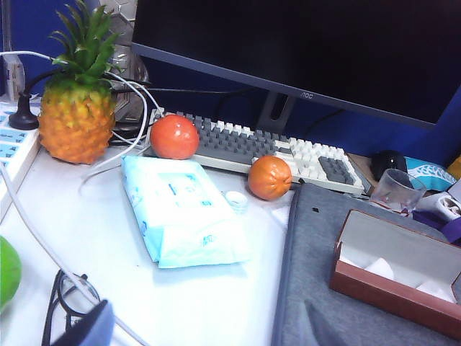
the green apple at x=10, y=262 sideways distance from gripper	left by 6.9 inches
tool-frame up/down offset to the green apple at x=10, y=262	down by 4.4 inches
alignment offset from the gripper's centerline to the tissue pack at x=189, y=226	left by 1.9 inches; down by 6.4 inches
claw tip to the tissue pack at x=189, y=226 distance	11.7 inches
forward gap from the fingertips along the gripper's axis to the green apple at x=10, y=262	5.1 inches
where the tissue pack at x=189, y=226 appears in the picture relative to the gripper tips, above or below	above
